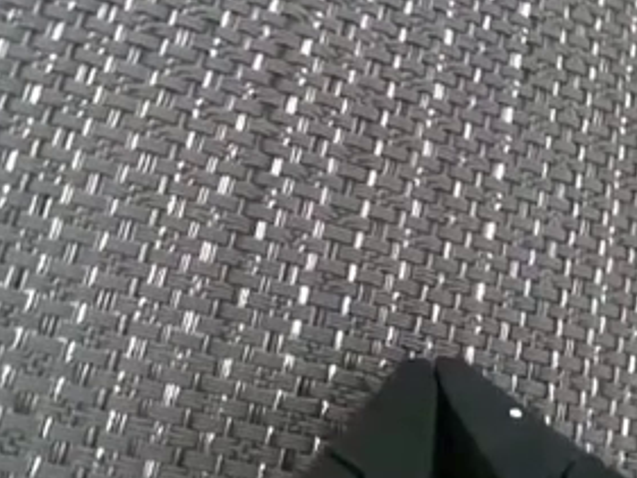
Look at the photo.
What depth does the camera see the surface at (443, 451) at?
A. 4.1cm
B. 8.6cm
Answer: B
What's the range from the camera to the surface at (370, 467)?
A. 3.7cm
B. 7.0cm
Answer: B
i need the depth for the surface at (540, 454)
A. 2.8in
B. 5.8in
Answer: A
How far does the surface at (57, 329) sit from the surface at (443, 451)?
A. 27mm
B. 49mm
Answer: B
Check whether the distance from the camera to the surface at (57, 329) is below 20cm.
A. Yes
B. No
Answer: A
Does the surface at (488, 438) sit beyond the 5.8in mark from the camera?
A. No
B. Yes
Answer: A
